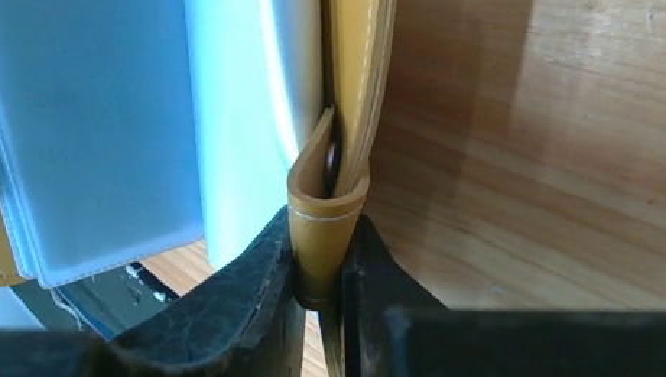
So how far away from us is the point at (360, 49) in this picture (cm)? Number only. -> 11.3
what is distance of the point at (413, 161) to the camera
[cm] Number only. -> 14.5
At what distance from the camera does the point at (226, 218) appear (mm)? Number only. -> 167
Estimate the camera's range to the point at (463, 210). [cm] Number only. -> 14.0
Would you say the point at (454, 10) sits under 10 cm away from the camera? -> no
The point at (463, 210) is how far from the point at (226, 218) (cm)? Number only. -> 6.4
